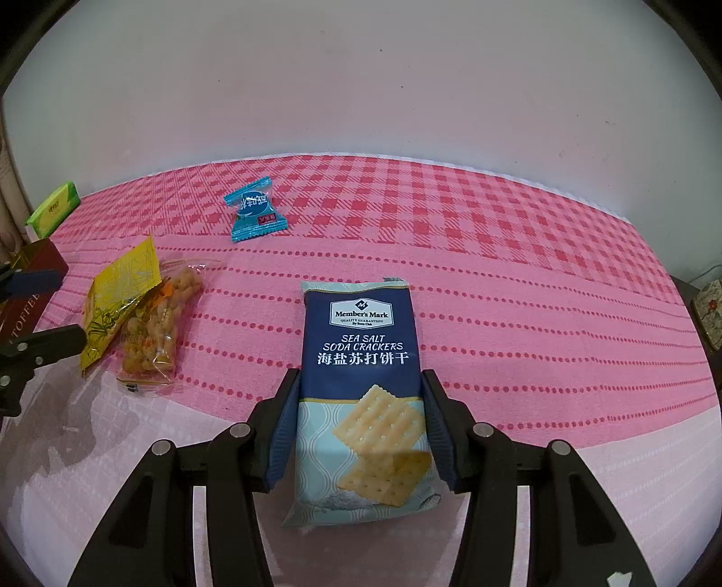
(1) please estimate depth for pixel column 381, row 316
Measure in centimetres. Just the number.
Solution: 12.9
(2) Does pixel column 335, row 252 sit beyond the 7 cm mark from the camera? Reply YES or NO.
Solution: YES
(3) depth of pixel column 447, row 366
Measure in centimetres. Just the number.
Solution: 13.2
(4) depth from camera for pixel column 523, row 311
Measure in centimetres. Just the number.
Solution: 15.4
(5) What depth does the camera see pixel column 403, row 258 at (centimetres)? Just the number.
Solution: 18.1
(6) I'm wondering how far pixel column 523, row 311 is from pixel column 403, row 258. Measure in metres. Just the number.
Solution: 0.087
